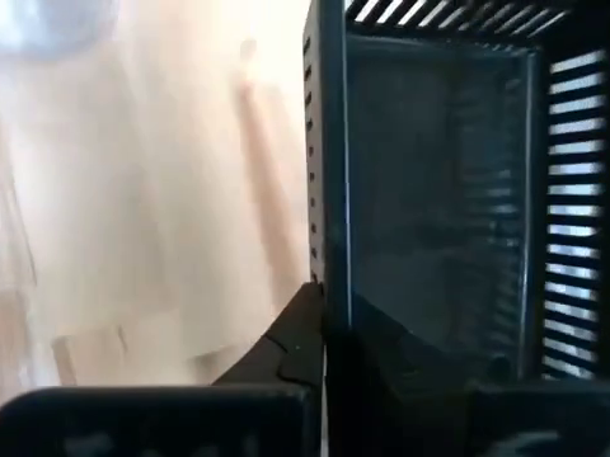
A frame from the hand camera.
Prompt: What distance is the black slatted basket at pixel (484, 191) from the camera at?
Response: 178 mm.

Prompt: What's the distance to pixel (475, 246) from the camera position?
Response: 178 mm.

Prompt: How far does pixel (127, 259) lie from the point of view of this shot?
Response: 165 mm.

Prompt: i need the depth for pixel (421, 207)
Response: 170 mm.

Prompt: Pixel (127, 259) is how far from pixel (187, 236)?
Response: 26 mm.

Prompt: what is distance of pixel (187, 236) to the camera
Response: 176 mm.

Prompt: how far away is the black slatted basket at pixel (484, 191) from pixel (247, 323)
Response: 119 mm.

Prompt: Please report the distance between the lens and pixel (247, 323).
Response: 186 mm.

